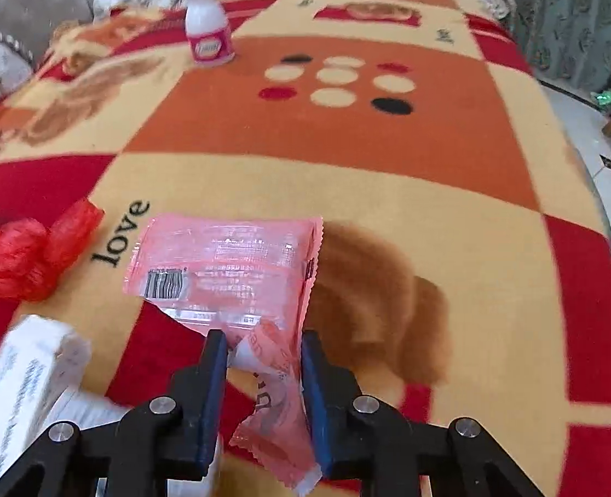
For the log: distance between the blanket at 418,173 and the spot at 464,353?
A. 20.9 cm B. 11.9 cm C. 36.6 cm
B.
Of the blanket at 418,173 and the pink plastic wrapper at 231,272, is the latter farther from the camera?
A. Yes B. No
B.
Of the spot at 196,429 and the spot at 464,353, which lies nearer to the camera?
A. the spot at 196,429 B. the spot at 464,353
A.
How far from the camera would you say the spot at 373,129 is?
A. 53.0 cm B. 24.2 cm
B.
